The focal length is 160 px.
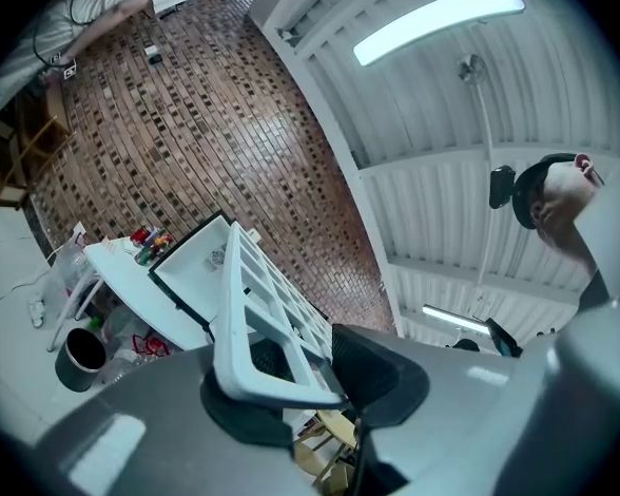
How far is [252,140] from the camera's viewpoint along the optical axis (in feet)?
3.349

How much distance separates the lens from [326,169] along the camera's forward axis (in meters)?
1.441

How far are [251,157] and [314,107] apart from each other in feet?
2.854

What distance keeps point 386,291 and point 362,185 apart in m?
1.804

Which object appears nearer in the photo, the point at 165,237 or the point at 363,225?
the point at 165,237

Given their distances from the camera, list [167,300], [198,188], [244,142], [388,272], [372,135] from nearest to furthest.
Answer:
[167,300], [198,188], [244,142], [372,135], [388,272]

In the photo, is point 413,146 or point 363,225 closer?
point 413,146

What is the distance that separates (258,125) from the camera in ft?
3.345

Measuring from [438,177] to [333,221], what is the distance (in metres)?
1.172

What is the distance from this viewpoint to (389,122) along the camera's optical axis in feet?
4.059

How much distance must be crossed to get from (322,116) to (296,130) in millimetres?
378

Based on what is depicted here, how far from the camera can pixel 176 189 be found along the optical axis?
0.800 meters

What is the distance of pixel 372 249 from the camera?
206.6 centimetres

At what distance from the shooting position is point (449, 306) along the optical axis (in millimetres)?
2196

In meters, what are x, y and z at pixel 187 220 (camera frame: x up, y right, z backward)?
(0.183, -0.787, -0.869)

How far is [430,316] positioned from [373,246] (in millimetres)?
2525

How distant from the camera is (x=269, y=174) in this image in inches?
45.03

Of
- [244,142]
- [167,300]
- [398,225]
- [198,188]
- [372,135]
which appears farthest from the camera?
[398,225]

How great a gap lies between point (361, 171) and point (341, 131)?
0.498 metres

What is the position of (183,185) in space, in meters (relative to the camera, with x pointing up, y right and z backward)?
(0.404, -0.799, -0.822)

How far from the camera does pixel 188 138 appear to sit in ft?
2.530

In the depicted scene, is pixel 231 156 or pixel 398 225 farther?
pixel 398 225

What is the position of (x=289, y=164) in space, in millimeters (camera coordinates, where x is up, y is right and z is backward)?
(692, -168, -1224)
